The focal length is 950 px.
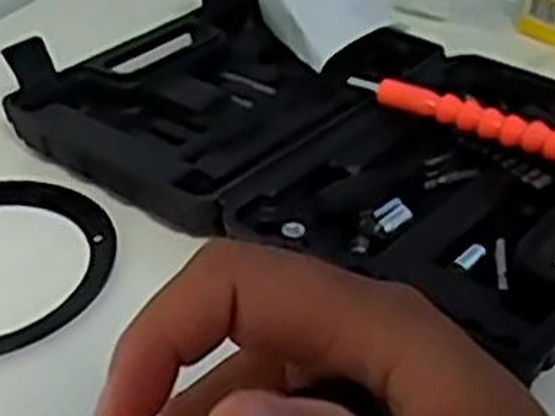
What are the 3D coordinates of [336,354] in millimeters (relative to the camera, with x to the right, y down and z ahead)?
(12, 29, 183)

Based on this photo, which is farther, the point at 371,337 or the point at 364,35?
the point at 364,35

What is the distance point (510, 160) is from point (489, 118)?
24 mm

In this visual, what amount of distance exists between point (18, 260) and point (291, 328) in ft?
1.04

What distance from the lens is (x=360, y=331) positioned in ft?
0.59

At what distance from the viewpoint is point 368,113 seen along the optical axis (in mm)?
506

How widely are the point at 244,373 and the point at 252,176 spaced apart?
0.27 m

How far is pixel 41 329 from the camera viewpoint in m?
0.43

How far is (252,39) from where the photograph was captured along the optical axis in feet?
2.11

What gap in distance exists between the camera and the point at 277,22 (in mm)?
632

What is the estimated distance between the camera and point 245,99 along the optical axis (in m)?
0.57

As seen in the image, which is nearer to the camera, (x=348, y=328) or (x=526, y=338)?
(x=348, y=328)

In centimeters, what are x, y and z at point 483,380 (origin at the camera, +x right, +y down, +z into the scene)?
(4.0, 3.4, 18.4)

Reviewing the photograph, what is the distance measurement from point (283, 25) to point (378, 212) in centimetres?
19.8

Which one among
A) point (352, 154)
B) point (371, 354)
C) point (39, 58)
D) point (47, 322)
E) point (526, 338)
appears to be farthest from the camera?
point (39, 58)

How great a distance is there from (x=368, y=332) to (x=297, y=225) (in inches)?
10.31

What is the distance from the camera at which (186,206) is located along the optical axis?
45.7cm

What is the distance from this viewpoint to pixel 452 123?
500 millimetres

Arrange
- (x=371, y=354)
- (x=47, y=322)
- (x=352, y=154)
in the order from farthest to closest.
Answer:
(x=352, y=154), (x=47, y=322), (x=371, y=354)

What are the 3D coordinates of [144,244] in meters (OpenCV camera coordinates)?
(-0.067, 0.018, 0.480)

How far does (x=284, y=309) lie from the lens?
18.2 centimetres
